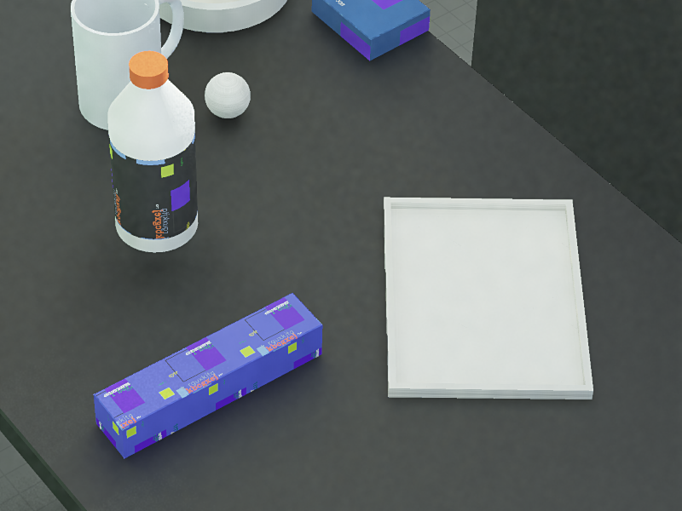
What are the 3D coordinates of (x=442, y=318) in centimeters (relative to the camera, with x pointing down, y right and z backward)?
(5.1, 8.1, -171.5)

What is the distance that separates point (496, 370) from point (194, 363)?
23.8cm

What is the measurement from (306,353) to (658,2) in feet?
2.432

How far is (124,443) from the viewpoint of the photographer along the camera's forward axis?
1.601 m

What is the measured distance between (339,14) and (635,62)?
0.494 metres

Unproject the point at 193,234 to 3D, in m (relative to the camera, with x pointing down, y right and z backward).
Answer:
(-0.017, -0.123, -1.774)

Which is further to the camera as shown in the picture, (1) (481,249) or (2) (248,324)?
(1) (481,249)

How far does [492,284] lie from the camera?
5.716 feet

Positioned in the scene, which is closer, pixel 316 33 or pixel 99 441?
pixel 99 441

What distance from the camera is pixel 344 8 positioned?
193.6 cm

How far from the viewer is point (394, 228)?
1782 mm

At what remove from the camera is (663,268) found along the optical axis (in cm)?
176.3

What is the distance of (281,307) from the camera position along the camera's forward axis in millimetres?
1674

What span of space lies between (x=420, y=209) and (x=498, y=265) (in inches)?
3.45

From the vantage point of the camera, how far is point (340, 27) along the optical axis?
194.1 cm

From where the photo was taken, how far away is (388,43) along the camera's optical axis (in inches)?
75.94

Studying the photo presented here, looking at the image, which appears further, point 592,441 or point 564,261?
point 564,261
